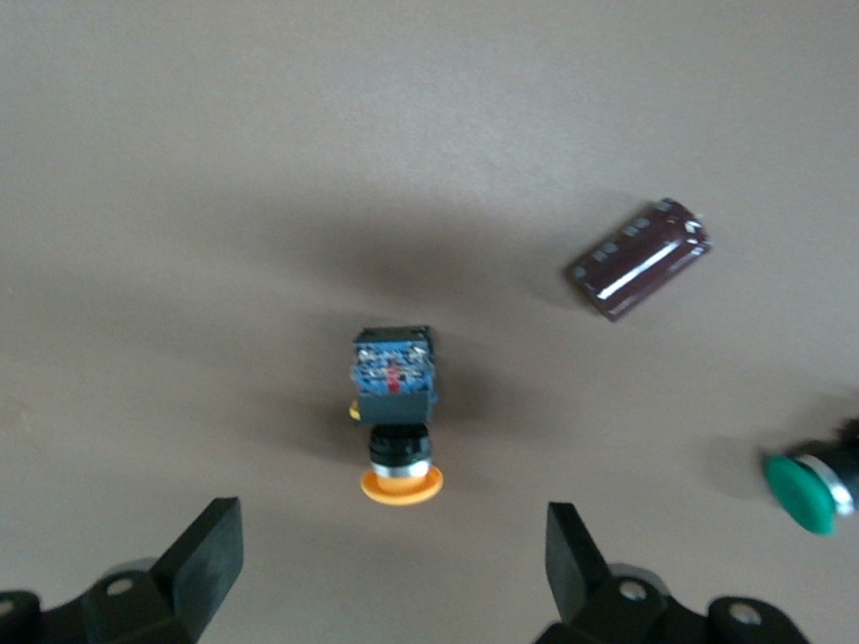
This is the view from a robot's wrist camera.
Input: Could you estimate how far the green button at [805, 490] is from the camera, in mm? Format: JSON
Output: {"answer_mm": 239}
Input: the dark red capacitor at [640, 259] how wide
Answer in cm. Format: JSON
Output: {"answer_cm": 3.0}
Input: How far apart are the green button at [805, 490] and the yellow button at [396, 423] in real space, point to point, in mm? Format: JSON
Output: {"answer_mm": 192}
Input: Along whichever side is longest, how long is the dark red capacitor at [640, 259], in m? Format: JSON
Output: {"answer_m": 0.054}
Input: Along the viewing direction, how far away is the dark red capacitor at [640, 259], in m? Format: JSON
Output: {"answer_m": 0.215}
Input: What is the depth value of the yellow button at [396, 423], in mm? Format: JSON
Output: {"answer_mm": 233}
